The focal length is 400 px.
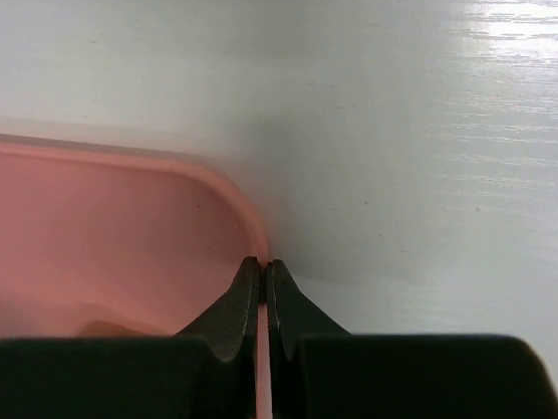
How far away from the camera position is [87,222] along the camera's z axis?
171mm

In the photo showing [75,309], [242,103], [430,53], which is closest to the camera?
[430,53]

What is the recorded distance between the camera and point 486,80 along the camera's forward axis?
112mm

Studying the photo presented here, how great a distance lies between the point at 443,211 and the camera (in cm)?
13.1

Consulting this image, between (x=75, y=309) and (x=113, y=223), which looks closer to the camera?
(x=113, y=223)

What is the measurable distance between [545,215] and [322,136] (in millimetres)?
73

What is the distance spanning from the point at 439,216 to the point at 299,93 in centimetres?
6.1

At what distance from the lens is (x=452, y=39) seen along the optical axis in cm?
11.0

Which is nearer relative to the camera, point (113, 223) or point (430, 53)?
point (430, 53)

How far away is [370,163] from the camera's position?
0.130 metres

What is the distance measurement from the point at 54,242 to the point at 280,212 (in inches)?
4.46

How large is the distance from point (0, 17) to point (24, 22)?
1.1 cm

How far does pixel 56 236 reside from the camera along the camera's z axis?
7.10 inches

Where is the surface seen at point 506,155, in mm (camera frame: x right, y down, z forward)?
(68, -16, 119)

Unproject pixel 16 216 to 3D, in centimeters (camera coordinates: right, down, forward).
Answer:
(-12.3, 0.3, 18.1)

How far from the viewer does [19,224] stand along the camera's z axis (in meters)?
0.183

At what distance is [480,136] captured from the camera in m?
0.118

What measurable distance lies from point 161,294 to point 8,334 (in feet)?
0.384

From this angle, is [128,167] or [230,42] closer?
[230,42]

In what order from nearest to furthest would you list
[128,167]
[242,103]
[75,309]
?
[242,103] → [128,167] → [75,309]

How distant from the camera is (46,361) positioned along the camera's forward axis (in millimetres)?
32

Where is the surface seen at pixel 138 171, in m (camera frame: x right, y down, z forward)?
(-0.055, -0.015, 0.154)

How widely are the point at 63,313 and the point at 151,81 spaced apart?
0.136m
